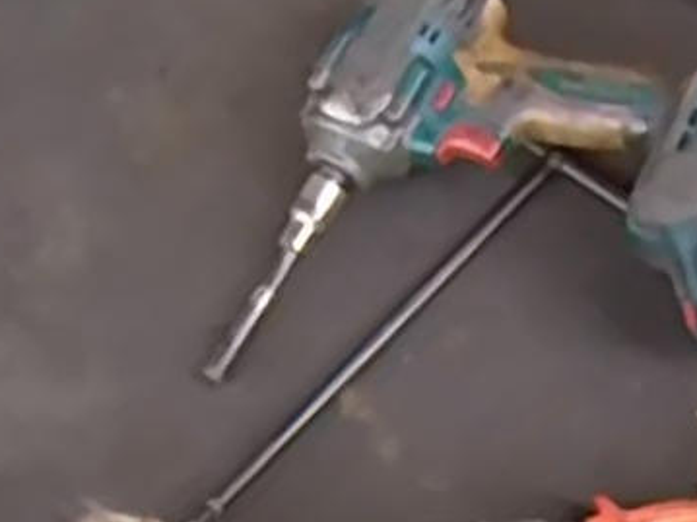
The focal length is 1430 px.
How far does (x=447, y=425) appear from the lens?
652mm

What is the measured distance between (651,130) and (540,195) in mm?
74

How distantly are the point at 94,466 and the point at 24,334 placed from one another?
0.274ft

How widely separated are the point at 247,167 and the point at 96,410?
0.148 metres

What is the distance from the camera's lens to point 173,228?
722mm

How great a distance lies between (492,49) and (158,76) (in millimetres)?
195

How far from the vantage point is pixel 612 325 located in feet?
2.208

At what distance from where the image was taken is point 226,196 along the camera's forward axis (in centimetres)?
72.7

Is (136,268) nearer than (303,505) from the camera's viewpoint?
No

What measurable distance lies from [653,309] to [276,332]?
0.583 ft

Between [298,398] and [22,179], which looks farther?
[22,179]

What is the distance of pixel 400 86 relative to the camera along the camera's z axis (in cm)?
67.9

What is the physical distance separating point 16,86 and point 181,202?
5.14 inches

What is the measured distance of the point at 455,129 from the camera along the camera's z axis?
67.7 centimetres

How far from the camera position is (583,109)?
26.04 inches

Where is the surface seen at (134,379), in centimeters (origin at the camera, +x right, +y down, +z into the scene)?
(-10.1, 5.6, 67.9)

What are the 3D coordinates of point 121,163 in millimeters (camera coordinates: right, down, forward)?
(-118, -50, 749)

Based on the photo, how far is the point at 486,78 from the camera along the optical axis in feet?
2.224

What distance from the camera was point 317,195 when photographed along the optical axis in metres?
0.684

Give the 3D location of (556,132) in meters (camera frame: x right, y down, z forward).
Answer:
(0.097, -0.060, 0.668)
